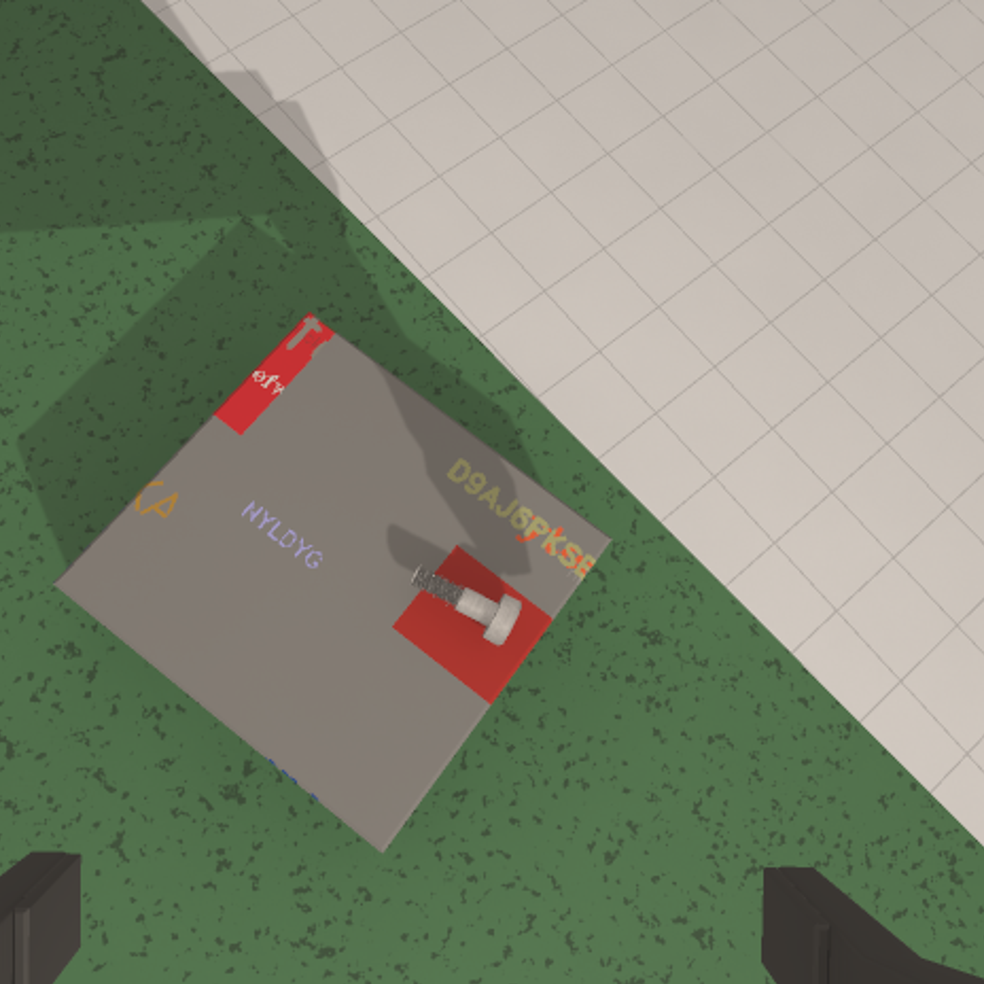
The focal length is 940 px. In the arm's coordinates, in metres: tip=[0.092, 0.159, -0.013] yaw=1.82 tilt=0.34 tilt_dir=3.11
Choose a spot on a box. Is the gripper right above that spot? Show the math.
Box: at (325, 571)
Going straight down, the gripper lands at: (390, 873)
Error right in the picture ≈ -0.016 m
Error up in the picture ≈ 0.058 m
Picture right, in the arm's axes = (cos(yaw), sin(yaw)) = (cos(1.82), sin(1.82)) = (-0.247, 0.969)
Picture up, in the arm's axes = (-sin(yaw), cos(yaw)) = (-0.969, -0.247)
Move = error right · picture right + error up · picture up = -0.016 · (-0.247, 0.969) + 0.058 · (-0.969, -0.247) = (-0.052, -0.030) m
Target = tip + move = (0.092, 0.159) + (-0.052, -0.030) = (0.040, 0.129) m
Distance to move = √((-0.052)² + (-0.030)²) = 0.060 m
Lined up (within 0.02 m)? 0.060 ≥ 0.02, so no
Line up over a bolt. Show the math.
Bolt: at (473, 605)
Going straight down, the gripper lands at: (390, 873)
Error right in the picture ≈ 0.013 m
Error up in the picture ≈ 0.050 m
Picture right, in the arm's axes = (cos(yaw), sin(yaw)) = (cos(1.82), sin(1.82)) = (-0.247, 0.969)
Picture up, in the arm's axes = (-sin(yaw), cos(yaw)) = (-0.969, -0.247)
Move = error right · picture right + error up · picture up = 0.013 · (-0.247, 0.969) + 0.050 · (-0.969, -0.247) = (-0.052, 0.000) m
Target = tip + move = (0.092, 0.159) + (-0.052, 0.000) = (0.040, 0.159) m
Distance to move = √((-0.052)² + 0.000²) = 0.052 m
Lined up to begin with (within 0.02 m)? 0.052 ≥ 0.02, so no
